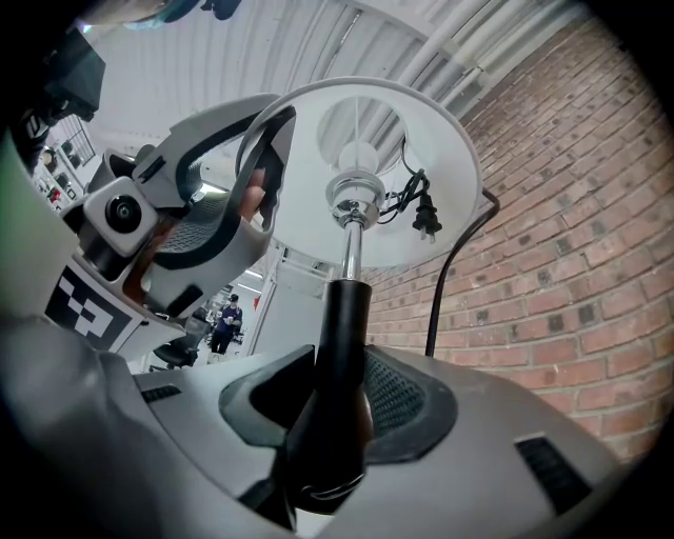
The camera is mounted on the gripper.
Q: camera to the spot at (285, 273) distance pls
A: about 63.8 inches
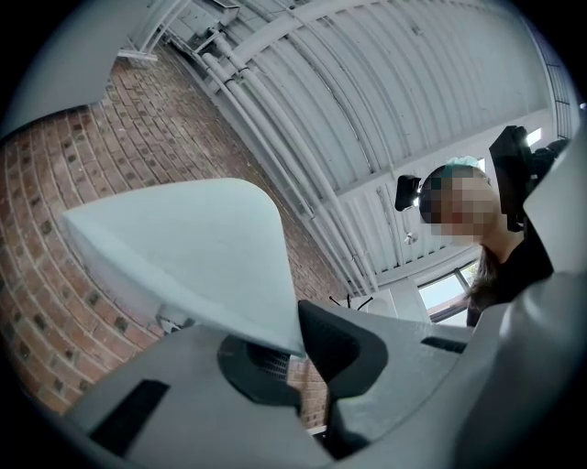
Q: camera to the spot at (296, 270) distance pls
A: about 41.9 inches
